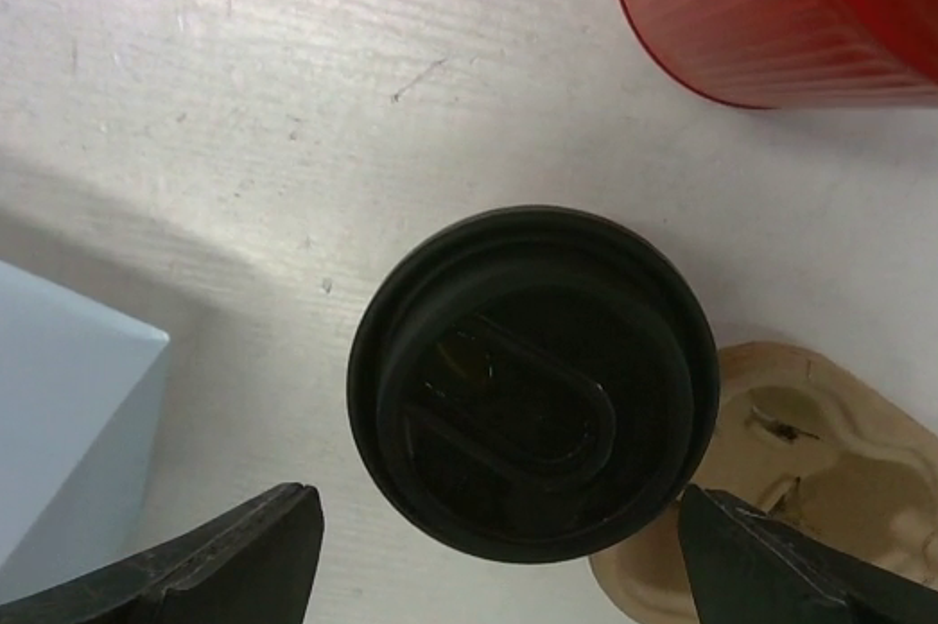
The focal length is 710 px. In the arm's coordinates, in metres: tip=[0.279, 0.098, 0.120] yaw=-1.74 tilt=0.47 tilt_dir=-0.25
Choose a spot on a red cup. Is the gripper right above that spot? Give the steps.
Red cup: pixel (793, 24)
Spot straight below the gripper: (486, 445)
Offset right in the image ≈ 0.054 m
Offset up in the image ≈ 0.085 m
Image right, in the arm's axes = (cos(yaw), sin(yaw)) = (cos(-1.74), sin(-1.74)) = (-0.168, -0.986)
Image up, in the arm's axes = (-sin(yaw), cos(yaw)) = (0.986, -0.168)
Move = offset right · image right + offset up · image up = 0.054 · (-0.168, -0.986) + 0.085 · (0.986, -0.168) = (0.075, -0.068) m
New position = tip + move = (0.279, 0.098) + (0.075, -0.068) = (0.354, 0.030) m
Distance to move = √(0.075² + (-0.068)²) = 0.101 m
Lined up (within 0.02 m)? 0.101 ≥ 0.02, so no
